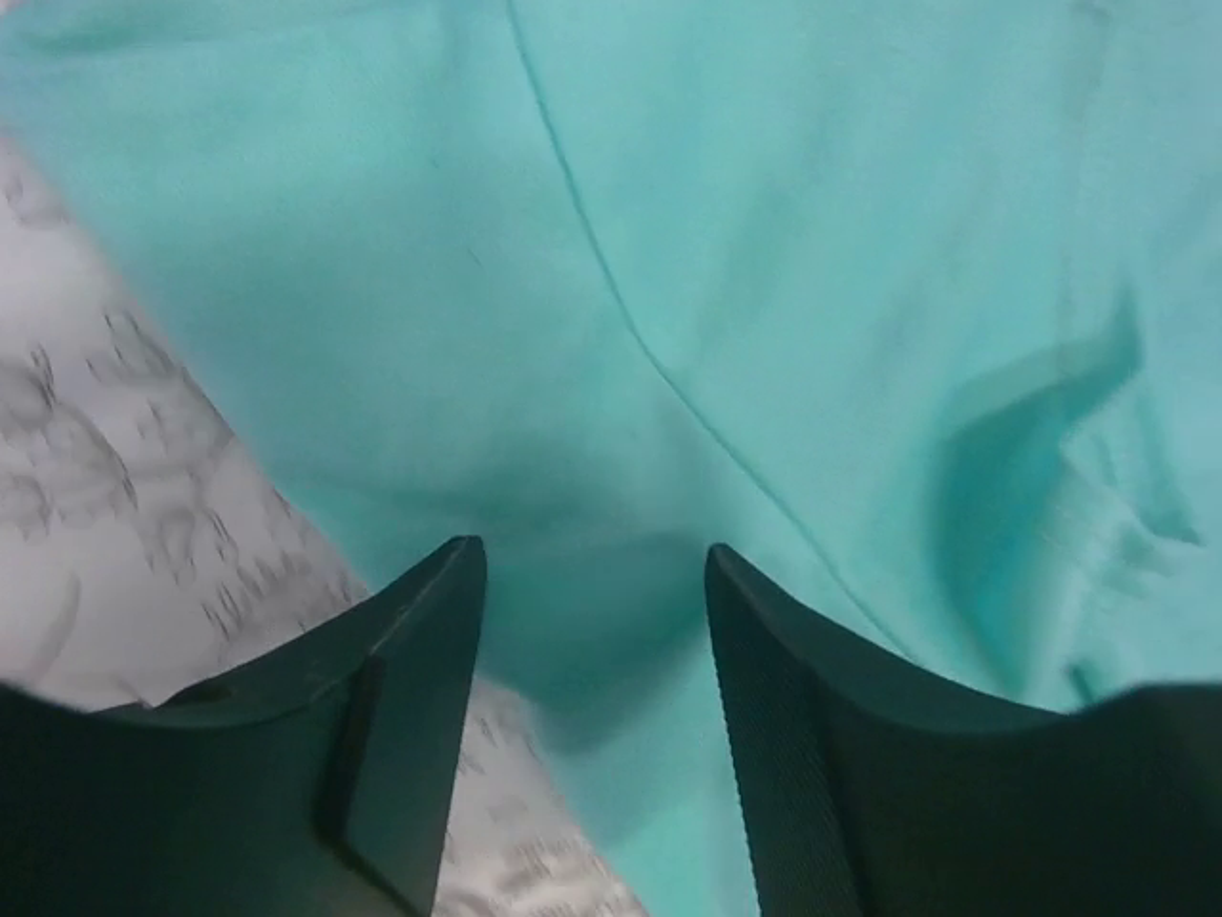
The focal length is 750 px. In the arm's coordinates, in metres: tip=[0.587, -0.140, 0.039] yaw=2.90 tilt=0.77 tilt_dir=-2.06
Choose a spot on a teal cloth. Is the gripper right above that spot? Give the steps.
Teal cloth: at (837, 287)
Spot straight below the gripper: (575, 540)
Error right in the picture ≈ 0.060 m
Error up in the picture ≈ 0.055 m
Picture right, in the arm's axes = (cos(yaw), sin(yaw)) = (cos(2.90), sin(2.90)) = (-0.971, 0.239)
Picture up, in the arm's axes = (-sin(yaw), cos(yaw)) = (-0.239, -0.971)
Move = error right × picture right + error up × picture up = 0.060 × (-0.971, 0.239) + 0.055 × (-0.239, -0.971) = (-0.071, -0.039) m
Target = tip + move = (0.587, -0.140) + (-0.071, -0.039) = (0.516, -0.179) m
Distance to move = √((-0.071)² + (-0.039)²) = 0.081 m
Lined up (within 0.02 m)? 0.081 ≥ 0.02, so no
